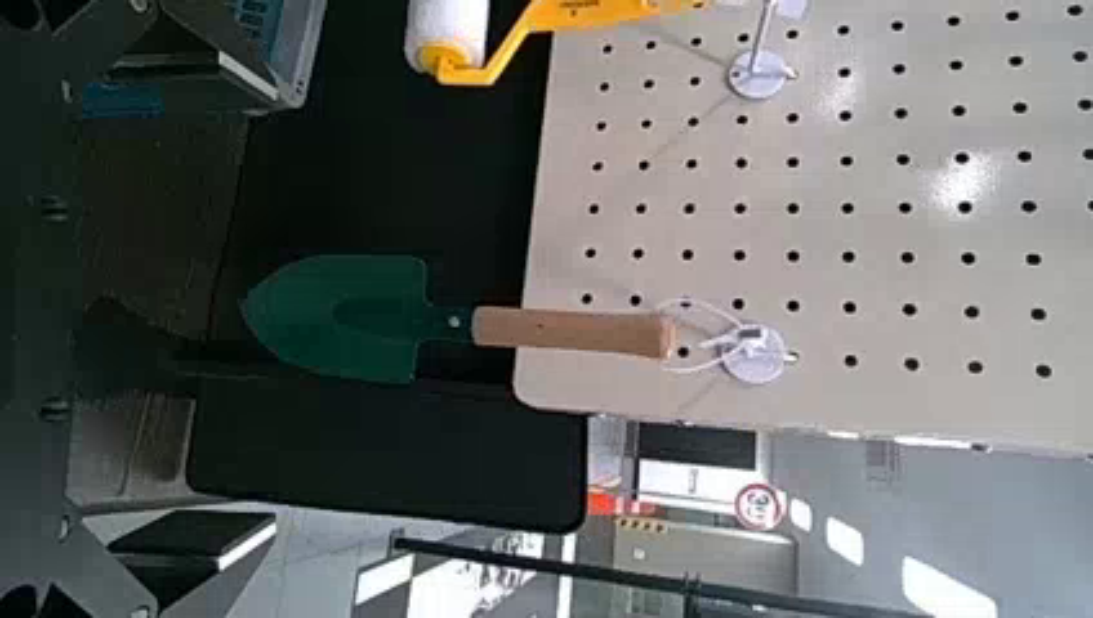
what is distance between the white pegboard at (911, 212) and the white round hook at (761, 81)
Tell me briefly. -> I'd say 116 mm.
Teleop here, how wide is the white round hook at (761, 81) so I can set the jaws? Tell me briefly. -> That'd be about 33 mm.
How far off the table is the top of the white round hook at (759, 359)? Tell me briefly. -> Its top is 45 mm up.
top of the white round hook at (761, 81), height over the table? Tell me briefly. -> It reaches 33 mm.
